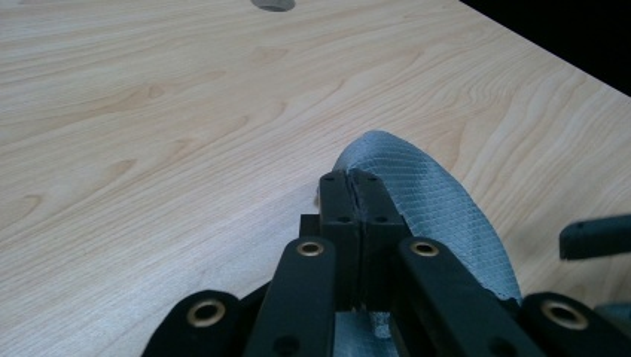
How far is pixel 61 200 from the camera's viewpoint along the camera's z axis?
0.181 m

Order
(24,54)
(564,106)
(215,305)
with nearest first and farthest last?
(215,305) < (24,54) < (564,106)

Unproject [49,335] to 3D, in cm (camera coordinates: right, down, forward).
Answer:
(-11.8, 6.9, 14.2)

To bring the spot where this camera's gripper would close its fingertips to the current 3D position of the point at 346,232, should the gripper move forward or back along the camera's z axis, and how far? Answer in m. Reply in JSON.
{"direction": "back", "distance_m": 0.031}

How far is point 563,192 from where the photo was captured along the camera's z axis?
0.245 metres

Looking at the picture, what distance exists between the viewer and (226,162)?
215 millimetres

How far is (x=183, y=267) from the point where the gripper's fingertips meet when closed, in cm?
10.4

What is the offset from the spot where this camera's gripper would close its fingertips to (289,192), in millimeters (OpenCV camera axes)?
(-26, 1, 94)

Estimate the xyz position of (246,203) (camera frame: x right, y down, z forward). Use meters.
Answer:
(-0.043, 0.015, 0.198)

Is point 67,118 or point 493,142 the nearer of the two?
point 67,118

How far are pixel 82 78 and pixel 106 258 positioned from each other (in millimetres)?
156

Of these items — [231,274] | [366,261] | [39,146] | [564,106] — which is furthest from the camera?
[564,106]

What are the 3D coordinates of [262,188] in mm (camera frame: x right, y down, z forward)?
(-34, 6, 207)

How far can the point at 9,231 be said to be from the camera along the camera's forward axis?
16.6 cm

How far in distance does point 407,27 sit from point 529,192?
0.235 m

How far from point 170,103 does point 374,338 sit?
210mm

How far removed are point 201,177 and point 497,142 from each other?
0.776ft

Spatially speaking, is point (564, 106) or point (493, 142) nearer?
point (493, 142)

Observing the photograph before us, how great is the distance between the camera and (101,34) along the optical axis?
279mm

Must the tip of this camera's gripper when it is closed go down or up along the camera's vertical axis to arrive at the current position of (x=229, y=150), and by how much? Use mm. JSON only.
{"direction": "up", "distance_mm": 27}

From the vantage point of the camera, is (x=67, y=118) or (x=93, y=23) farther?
(x=93, y=23)

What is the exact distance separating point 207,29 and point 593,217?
1.180ft

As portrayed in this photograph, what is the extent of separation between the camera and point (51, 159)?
0.642 ft

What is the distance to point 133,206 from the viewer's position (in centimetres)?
18.5

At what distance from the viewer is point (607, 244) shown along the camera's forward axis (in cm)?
16.1

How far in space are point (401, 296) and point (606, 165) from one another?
0.305 meters

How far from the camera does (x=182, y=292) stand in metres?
0.161
